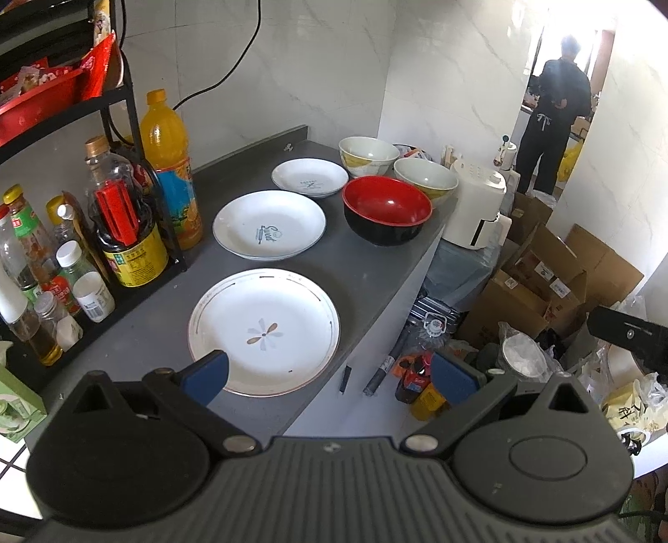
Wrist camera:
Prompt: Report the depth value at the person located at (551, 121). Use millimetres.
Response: Somewhere near 1462 millimetres.

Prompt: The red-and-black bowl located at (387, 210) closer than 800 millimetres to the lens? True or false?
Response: true

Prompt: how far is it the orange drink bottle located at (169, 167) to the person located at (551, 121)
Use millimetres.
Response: I get 2172 millimetres.

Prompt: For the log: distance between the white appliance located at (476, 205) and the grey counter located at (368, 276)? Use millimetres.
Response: Looks like 562 millimetres.

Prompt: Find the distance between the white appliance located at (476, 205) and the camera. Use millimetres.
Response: It's roughly 855 millimetres from the lens.

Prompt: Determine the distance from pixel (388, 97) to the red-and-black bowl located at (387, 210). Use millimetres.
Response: I'd say 876 millimetres.

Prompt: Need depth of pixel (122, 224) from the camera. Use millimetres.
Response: Pixel (122, 224) sits about 340 millimetres away.

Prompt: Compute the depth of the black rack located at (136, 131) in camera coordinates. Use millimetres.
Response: The black rack located at (136, 131) sits about 319 millimetres away.

